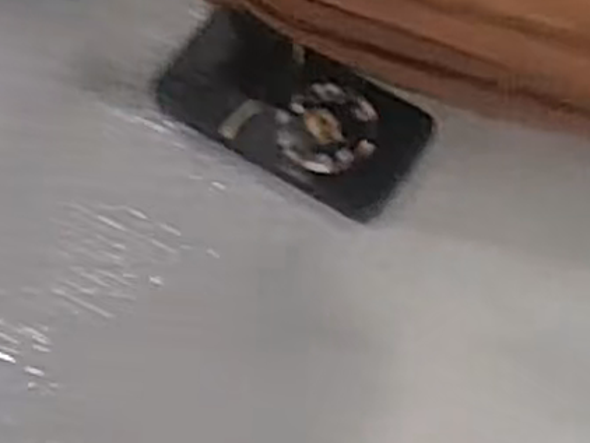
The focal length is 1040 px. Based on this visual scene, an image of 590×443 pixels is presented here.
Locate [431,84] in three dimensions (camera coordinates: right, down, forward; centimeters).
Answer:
(7.8, -7.8, 59.2)

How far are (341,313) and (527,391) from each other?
112 mm

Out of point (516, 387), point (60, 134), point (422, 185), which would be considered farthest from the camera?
point (60, 134)

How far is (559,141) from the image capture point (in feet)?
1.951

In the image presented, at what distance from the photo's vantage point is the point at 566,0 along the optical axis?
530mm

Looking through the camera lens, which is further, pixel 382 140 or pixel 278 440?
pixel 382 140

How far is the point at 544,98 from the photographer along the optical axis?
1.840ft

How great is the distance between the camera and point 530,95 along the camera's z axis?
0.563 meters

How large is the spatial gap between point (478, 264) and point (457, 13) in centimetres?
13.9

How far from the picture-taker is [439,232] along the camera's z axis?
0.594 meters

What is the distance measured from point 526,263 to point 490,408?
87mm

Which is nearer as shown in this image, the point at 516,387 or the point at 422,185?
the point at 516,387

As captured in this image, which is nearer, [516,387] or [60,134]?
[516,387]

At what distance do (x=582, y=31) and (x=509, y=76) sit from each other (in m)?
0.050

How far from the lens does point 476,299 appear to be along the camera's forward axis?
22.59 inches

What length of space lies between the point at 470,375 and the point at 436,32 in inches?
7.37

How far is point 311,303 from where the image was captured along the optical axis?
58.6cm

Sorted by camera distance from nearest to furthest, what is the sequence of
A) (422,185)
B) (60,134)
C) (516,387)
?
(516,387) → (422,185) → (60,134)

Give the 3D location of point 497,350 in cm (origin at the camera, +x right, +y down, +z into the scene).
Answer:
(11.1, 7.0, 56.0)

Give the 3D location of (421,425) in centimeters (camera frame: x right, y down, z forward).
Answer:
(6.8, 11.0, 55.0)

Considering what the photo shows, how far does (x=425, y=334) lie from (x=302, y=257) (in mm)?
84

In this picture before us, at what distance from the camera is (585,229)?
57.8 cm

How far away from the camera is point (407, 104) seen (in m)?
0.624
